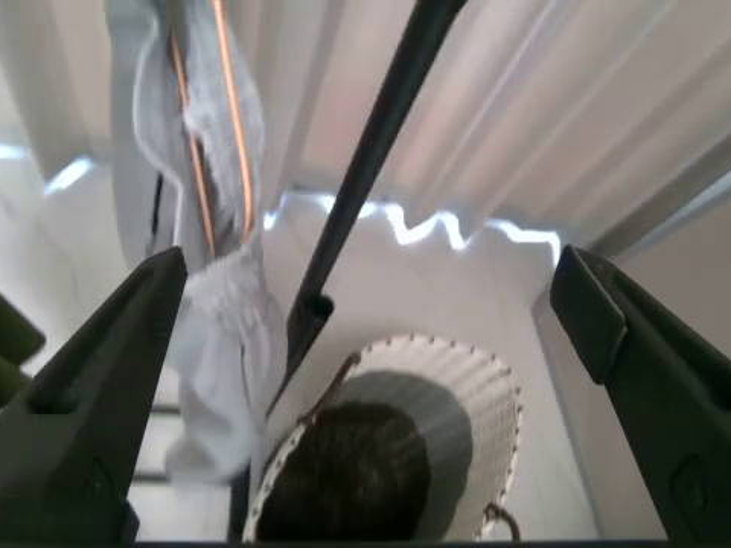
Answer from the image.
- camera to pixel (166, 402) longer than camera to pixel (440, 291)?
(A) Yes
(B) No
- B
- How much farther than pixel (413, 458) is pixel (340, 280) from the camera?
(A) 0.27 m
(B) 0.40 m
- A
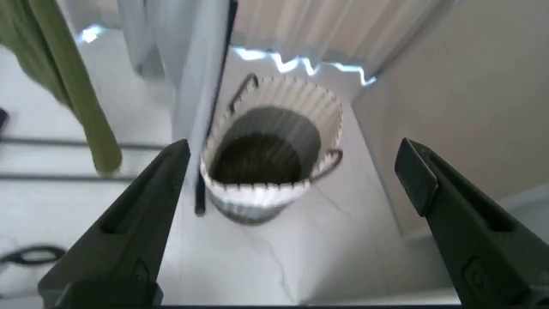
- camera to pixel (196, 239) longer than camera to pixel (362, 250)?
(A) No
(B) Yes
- A
